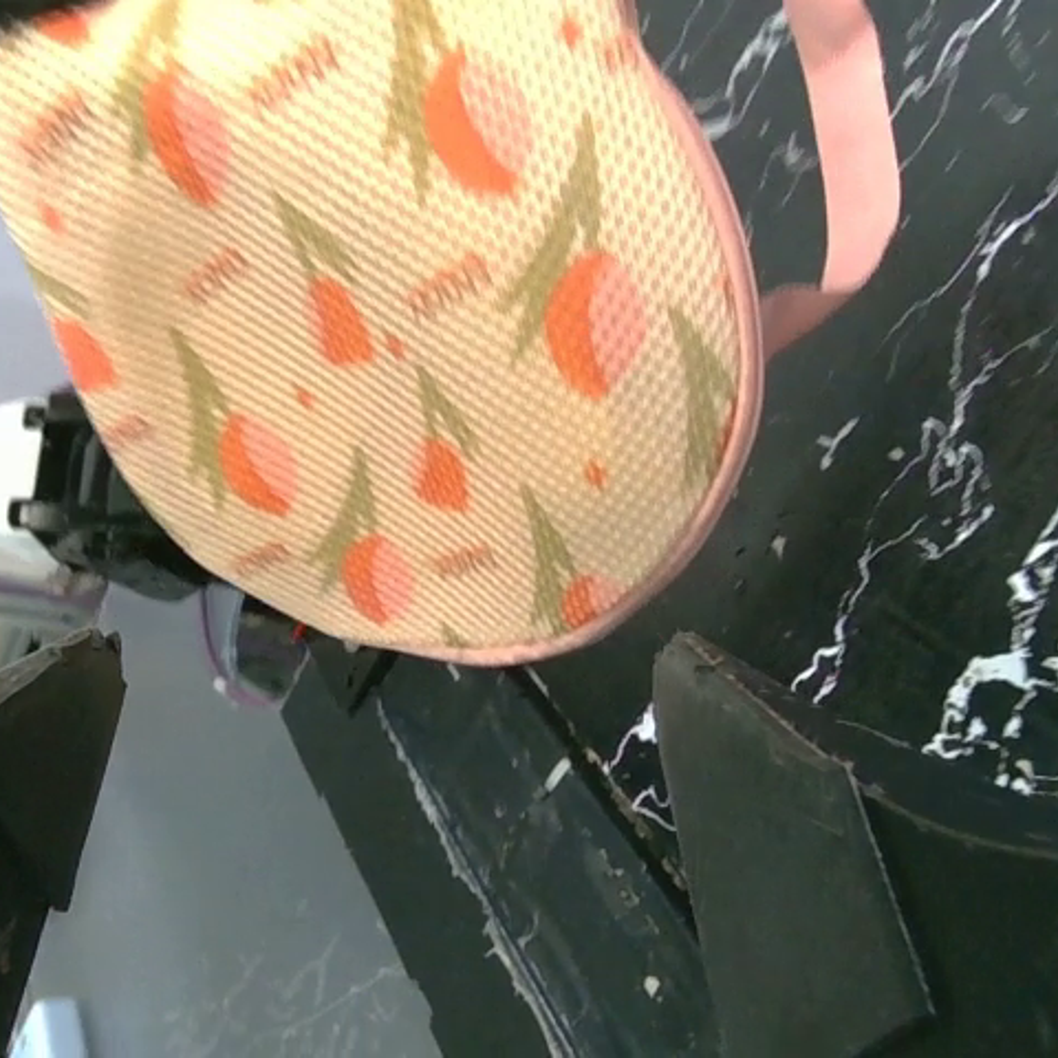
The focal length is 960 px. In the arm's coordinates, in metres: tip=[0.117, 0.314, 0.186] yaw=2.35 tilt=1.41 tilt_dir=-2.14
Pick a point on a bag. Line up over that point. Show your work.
Bag: pixel (373, 225)
Where the gripper would land: (925, 771)
Offset right in the image ≈ -0.018 m
Offset up in the image ≈ 0.105 m
Image right, in the arm's axes = (cos(yaw), sin(yaw)) = (cos(2.35), sin(2.35)) = (-0.703, 0.711)
Image up, in the arm's axes = (-sin(yaw), cos(yaw)) = (-0.711, -0.703)
Move = offset right · image right + offset up · image up = -0.018 · (-0.703, 0.711) + 0.105 · (-0.711, -0.703) = (-0.062, -0.087) m
Goal = tip + move = (0.117, 0.314) + (-0.062, -0.087) = (0.055, 0.227) m
Length of the move = √((-0.062)² + (-0.087)²) = 0.107 m
Lined up already (within 0.02 m)? 0.107 ≥ 0.02, so no
